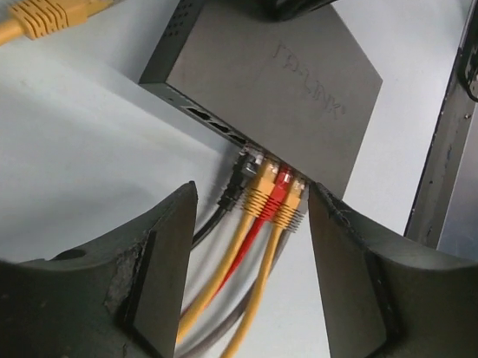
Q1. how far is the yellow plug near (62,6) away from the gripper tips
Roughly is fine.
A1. 10 centimetres

